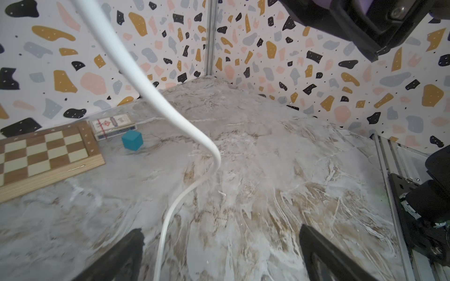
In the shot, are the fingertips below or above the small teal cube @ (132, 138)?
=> In the shot, the fingertips are below the small teal cube @ (132, 138).
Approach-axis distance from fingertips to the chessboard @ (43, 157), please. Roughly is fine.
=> 17 centimeters ahead.
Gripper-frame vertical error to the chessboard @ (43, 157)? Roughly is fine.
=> The up/down offset of the chessboard @ (43, 157) from the tool axis, in the gripper's own frame, is 5 centimeters down.
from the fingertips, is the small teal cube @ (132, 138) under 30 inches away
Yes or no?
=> yes
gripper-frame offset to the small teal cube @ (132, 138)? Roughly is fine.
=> You'd move 19 centimeters left, 5 centimeters down and 25 centimeters forward.
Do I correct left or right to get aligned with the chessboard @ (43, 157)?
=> That's left.
